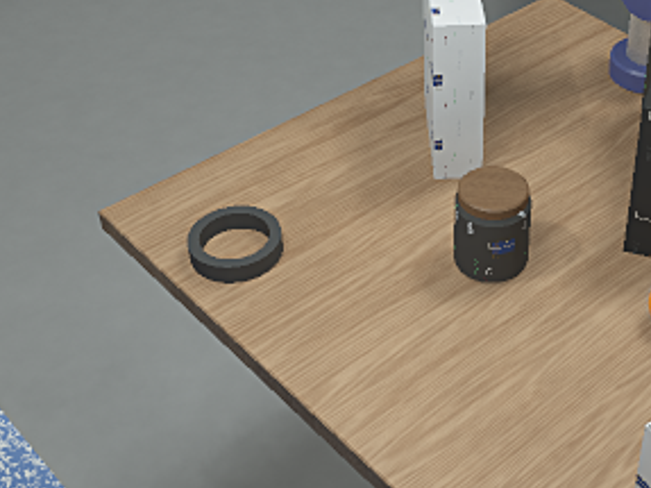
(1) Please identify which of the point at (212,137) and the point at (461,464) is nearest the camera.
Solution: the point at (461,464)
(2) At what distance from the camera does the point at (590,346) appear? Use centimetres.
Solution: 115cm
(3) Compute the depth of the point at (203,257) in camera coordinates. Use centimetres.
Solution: 126cm
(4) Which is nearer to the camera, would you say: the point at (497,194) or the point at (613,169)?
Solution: the point at (497,194)
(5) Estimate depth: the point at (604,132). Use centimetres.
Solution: 141cm
